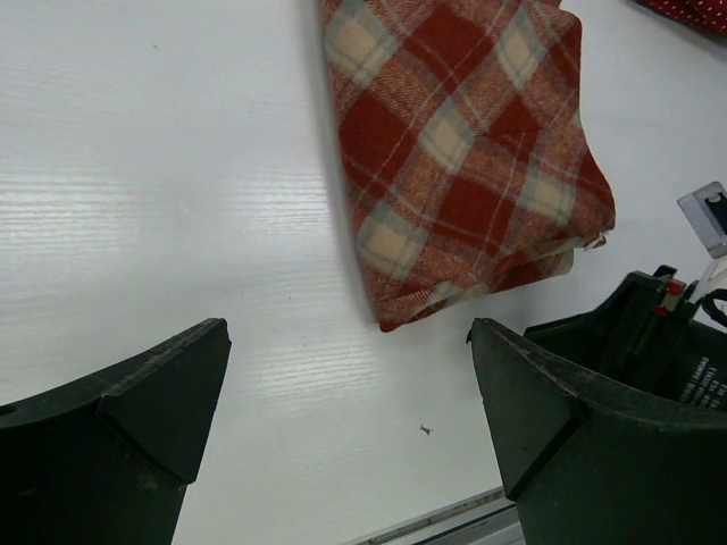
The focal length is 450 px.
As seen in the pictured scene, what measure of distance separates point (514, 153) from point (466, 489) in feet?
0.913

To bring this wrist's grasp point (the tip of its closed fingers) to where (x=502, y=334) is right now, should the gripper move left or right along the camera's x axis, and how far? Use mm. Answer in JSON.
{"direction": "right", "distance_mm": 43}

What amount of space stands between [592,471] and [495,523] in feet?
1.235

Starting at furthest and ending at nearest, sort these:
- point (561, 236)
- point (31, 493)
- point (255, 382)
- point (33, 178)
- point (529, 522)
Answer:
1. point (561, 236)
2. point (255, 382)
3. point (33, 178)
4. point (529, 522)
5. point (31, 493)

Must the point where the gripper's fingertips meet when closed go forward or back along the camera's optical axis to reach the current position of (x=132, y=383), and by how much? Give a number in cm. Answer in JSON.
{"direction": "back", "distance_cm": 6.0}

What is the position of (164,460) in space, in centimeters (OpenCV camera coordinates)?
(-4.8, 4.2, 10.2)

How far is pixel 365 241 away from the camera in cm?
29.7

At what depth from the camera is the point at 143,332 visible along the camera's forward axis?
0.254 meters

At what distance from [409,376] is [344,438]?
6.8cm

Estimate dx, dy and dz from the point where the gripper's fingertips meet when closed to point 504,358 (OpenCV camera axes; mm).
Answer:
(42, 4, -33)

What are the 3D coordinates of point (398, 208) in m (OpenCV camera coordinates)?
(0.020, -0.048, 0.297)

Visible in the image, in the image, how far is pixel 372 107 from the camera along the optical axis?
0.943ft

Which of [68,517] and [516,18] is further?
[516,18]

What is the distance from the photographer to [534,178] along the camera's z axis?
0.333 m

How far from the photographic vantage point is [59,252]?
0.234 meters

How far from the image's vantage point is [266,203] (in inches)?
11.20

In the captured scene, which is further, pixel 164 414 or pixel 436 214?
pixel 436 214

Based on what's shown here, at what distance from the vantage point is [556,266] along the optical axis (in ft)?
1.221

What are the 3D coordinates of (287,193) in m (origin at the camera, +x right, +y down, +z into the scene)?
(-0.053, -0.057, 0.291)

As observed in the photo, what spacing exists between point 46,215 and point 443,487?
0.337 m

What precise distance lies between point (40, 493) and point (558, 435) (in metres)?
0.087

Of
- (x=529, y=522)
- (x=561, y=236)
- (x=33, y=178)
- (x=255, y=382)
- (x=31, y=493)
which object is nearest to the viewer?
(x=31, y=493)

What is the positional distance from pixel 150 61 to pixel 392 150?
6.04 inches

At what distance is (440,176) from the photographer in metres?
0.313

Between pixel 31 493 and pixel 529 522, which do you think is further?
pixel 529 522

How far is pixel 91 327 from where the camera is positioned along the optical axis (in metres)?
0.241

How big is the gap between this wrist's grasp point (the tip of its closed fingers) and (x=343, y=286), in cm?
16.3
